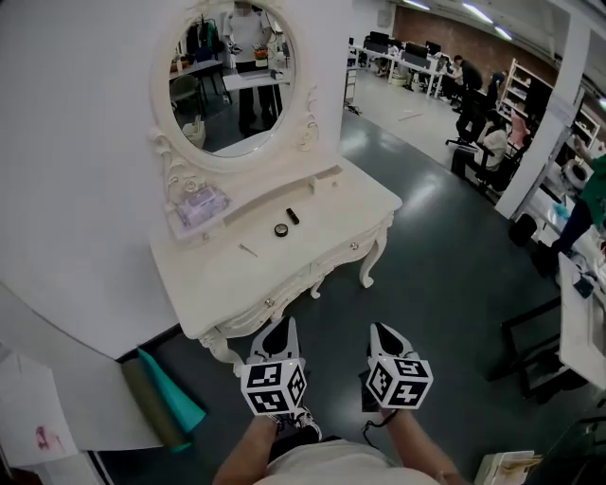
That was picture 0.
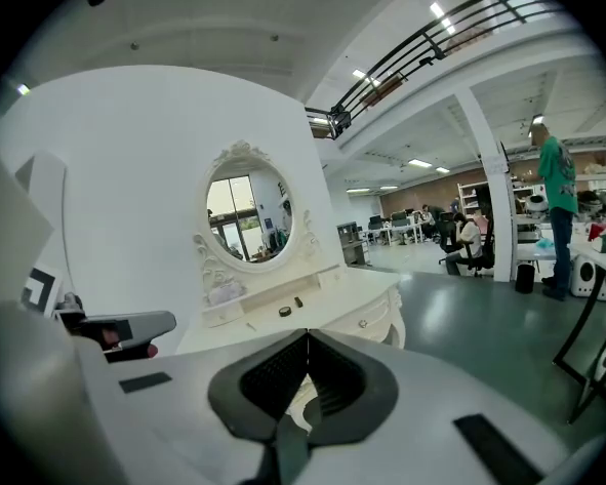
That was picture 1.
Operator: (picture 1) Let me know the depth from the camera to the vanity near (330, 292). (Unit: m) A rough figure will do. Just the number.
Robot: 0.7
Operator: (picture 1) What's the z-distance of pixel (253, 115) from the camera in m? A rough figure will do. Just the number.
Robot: 0.8
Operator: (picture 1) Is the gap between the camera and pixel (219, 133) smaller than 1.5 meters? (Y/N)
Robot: Y
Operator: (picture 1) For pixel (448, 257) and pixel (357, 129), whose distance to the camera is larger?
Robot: pixel (357, 129)
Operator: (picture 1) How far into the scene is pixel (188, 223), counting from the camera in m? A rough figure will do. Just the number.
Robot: 0.7
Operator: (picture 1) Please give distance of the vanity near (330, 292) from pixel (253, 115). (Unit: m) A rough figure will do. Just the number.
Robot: 1.1
